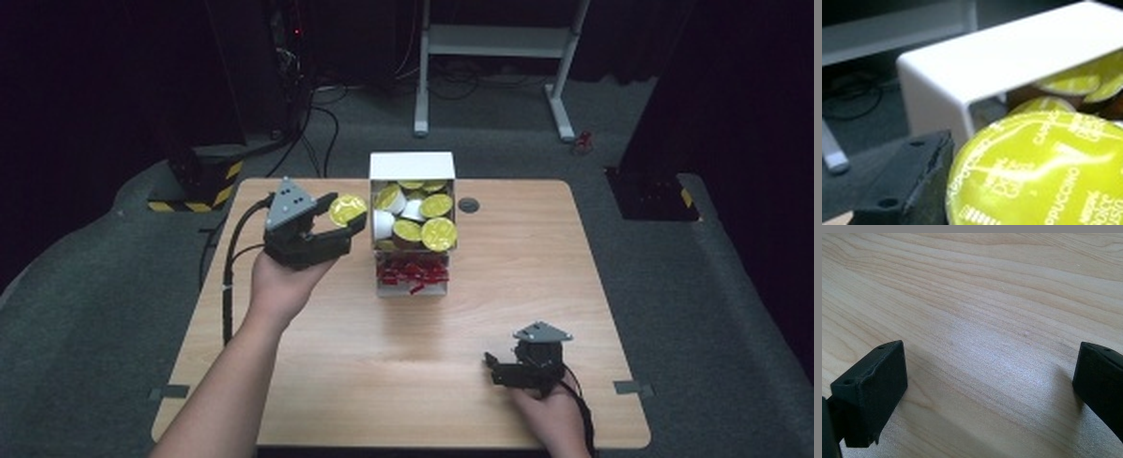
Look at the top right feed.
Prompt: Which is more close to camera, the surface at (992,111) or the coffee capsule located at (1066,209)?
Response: That would be the coffee capsule located at (1066,209).

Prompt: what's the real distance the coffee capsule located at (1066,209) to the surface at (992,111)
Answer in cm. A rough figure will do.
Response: Approximately 13 cm.

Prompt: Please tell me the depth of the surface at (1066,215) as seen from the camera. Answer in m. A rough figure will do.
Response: Somewhere near 0.08 m.

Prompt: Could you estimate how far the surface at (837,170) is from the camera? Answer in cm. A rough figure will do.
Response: The surface at (837,170) sits about 162 cm away.

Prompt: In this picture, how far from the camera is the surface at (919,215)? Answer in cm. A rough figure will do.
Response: I'd say 7 cm.

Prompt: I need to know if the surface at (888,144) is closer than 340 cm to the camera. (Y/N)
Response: Y

